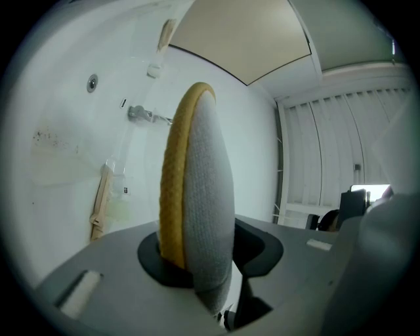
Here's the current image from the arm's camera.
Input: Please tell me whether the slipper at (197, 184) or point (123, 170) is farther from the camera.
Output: The more distant is point (123, 170).
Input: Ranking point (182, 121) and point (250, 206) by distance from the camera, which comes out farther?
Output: Point (250, 206) is farther.
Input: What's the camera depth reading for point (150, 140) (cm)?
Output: I'd say 44 centimetres.
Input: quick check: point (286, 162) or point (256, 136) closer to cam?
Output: Point (256, 136) is nearer the lens.
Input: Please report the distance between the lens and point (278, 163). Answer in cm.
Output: The camera is 148 centimetres from point (278, 163).
